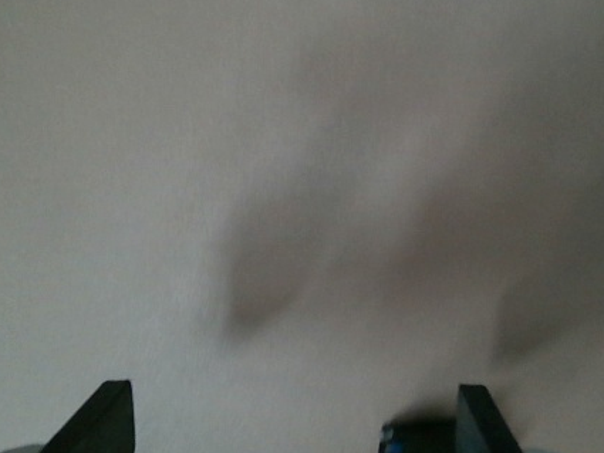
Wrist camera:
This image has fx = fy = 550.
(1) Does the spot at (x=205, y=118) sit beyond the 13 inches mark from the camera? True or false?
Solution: False.
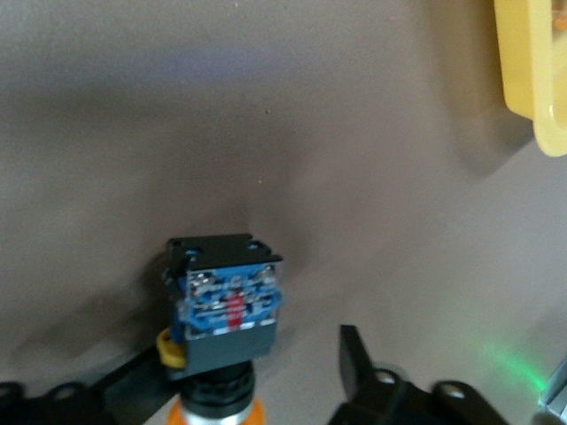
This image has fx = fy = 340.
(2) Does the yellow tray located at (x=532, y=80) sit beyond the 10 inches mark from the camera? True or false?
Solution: False.
